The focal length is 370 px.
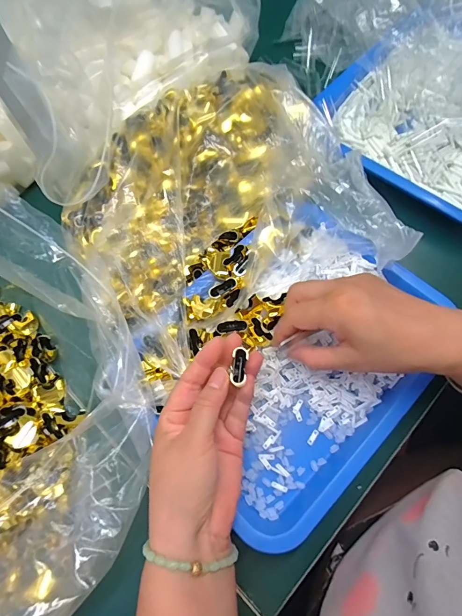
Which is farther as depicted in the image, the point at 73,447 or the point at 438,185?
the point at 438,185

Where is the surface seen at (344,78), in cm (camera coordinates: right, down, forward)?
(14.9, -30.1, 48.1)

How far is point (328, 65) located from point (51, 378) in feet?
1.78

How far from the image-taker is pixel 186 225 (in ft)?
1.27

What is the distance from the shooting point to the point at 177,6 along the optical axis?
1.558 feet

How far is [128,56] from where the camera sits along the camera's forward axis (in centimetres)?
46.9

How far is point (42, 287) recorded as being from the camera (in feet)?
1.06

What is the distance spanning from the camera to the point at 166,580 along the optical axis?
0.24m

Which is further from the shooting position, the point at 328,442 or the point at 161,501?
the point at 328,442

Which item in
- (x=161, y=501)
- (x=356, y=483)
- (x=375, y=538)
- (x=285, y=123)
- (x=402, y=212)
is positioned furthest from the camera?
(x=402, y=212)

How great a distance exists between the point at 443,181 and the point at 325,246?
17.3cm

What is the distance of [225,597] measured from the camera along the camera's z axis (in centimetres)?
24.7

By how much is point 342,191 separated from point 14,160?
36.2cm

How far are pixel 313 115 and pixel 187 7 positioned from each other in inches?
11.51

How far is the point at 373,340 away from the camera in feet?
0.87

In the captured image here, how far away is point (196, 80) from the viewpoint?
0.43 m

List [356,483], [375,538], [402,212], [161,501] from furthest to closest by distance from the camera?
[402,212]
[356,483]
[375,538]
[161,501]

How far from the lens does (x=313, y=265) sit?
393 mm

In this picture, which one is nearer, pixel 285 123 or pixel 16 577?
pixel 16 577

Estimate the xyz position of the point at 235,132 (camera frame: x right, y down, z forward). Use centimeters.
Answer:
(0.6, -19.8, 41.4)

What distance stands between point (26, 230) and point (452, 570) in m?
0.41

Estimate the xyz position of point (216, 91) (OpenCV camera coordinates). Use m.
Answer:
(-0.017, -0.254, 0.430)

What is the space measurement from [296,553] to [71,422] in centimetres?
22.9
